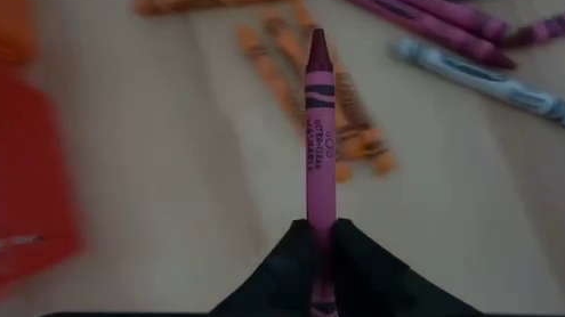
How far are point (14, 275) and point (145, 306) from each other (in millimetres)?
59

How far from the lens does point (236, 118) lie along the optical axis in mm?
178

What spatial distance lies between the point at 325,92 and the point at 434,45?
0.287 feet

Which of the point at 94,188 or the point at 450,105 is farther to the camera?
the point at 94,188

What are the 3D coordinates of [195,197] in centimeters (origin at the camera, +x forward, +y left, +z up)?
(17.8, 4.2, -1.9)

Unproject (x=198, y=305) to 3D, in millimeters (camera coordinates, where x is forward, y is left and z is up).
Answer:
(172, 40, -69)

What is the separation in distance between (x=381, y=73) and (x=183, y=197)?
0.357ft

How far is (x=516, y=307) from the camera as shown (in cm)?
14.4

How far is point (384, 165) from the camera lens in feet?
0.52

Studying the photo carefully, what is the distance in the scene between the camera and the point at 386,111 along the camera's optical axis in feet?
0.54

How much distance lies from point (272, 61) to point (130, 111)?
78 mm

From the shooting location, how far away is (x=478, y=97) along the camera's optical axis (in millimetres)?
156

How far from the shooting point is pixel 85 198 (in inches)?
7.54

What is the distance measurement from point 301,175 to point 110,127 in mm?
103

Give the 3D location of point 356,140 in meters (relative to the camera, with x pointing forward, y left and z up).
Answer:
(0.158, -0.031, 0.007)

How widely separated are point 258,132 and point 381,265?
0.361ft

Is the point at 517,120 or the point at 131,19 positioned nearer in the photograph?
the point at 517,120

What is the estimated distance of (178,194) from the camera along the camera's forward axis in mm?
180

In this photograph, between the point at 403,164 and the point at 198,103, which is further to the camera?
the point at 198,103

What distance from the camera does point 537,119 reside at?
15.0cm

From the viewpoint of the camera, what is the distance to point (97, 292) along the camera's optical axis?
184 mm
